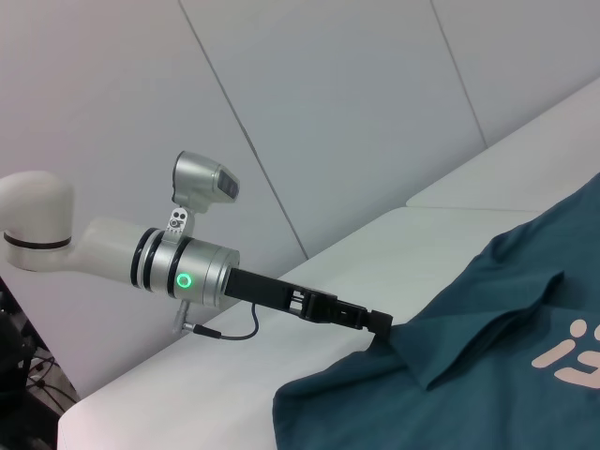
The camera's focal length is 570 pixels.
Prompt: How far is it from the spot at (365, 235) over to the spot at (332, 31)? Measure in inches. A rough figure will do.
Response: 13in

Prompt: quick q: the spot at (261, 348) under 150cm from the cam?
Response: yep

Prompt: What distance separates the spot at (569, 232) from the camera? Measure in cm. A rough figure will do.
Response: 55cm

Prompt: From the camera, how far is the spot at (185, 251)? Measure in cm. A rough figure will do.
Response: 48cm

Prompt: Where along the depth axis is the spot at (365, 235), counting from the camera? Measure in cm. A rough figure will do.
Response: 87cm

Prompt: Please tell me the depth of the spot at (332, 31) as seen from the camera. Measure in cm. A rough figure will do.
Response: 90cm

